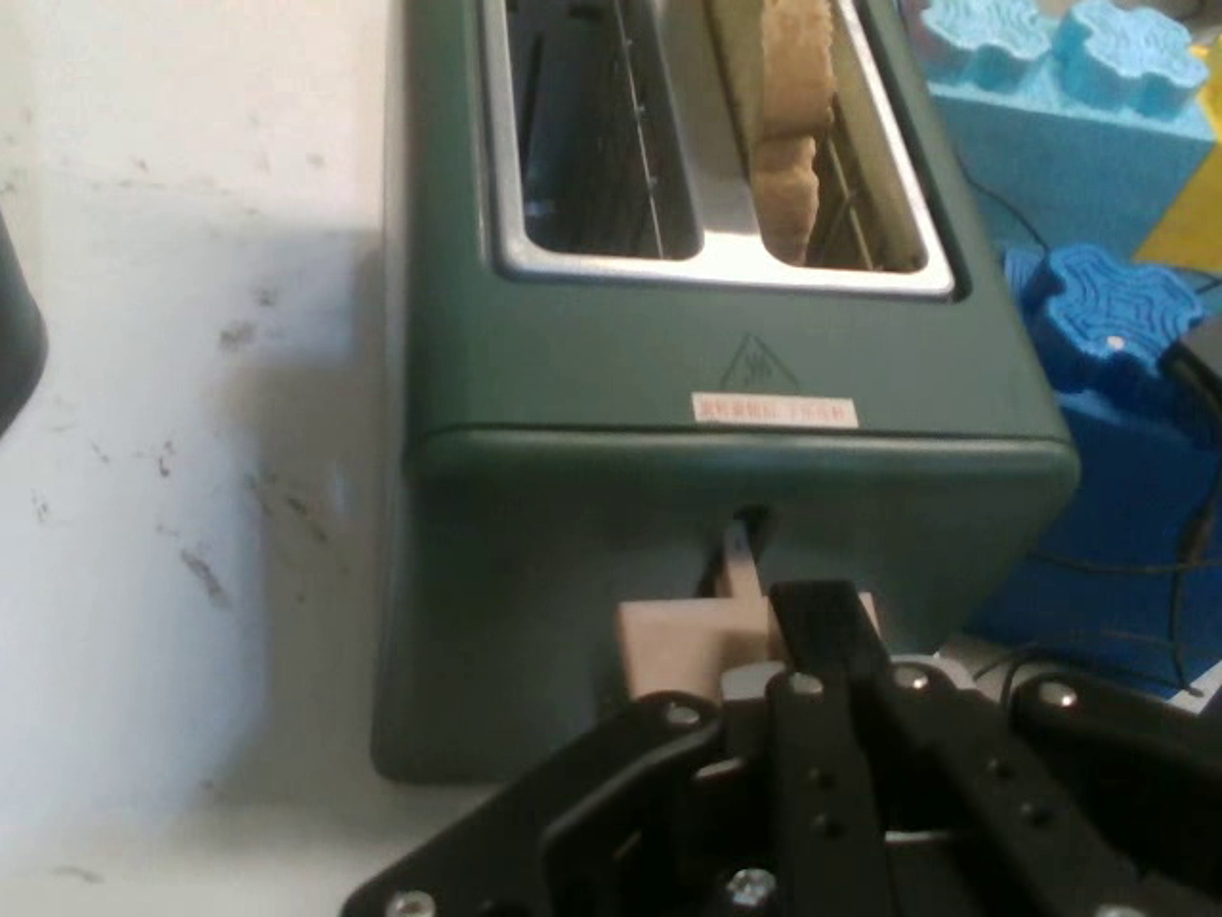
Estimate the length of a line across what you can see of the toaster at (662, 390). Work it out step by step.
True size ≈ 12.4 cm
Opposite edges: (396, 390), (1049, 390)
Size in pixels = 1049 − 396 = 653 px
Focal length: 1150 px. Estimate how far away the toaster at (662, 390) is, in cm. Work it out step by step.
Depth = focal length × true size / size in pixels = 1150 × 12.4 / 653 = 21.8 cm
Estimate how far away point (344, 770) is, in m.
0.31
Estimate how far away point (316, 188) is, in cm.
43.5
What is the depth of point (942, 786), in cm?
11.8
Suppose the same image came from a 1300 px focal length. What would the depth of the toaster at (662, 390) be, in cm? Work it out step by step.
Depth = focal length × true size / size in pixels = 1300 × 12.4 / 653 = 24.7 cm
